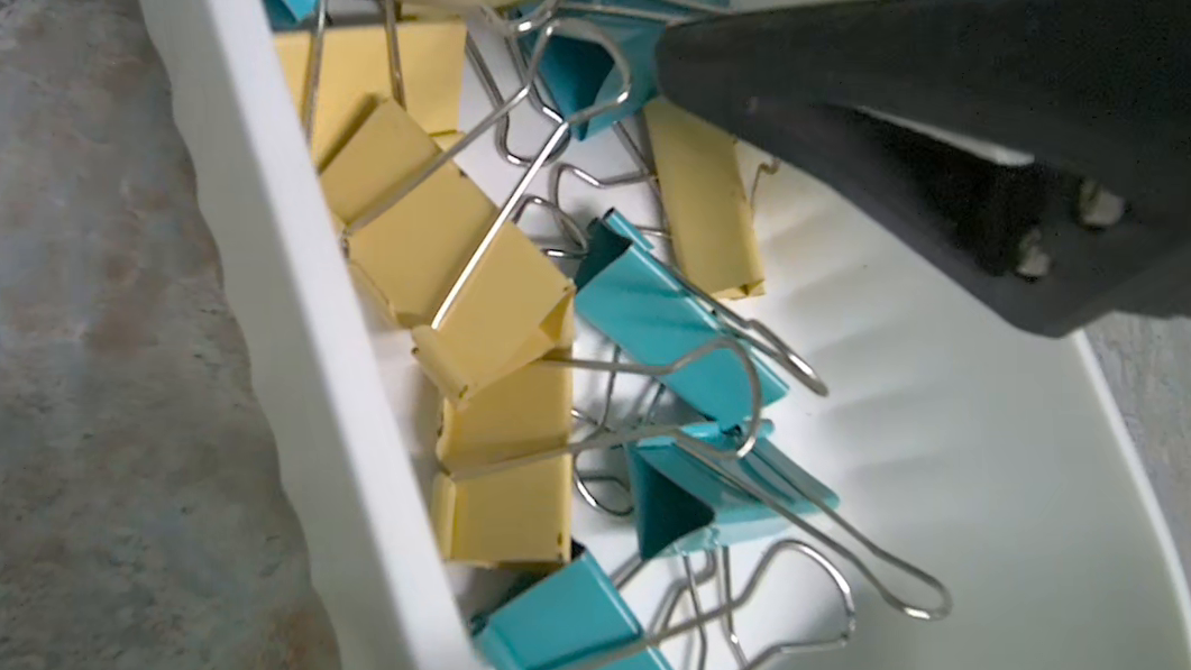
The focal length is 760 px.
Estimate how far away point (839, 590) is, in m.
0.186
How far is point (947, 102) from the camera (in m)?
0.102
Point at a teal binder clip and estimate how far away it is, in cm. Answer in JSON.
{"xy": [638, 301], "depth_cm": 17.2}
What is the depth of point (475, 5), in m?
0.165
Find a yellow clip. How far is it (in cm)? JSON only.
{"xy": [697, 156], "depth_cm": 19.1}
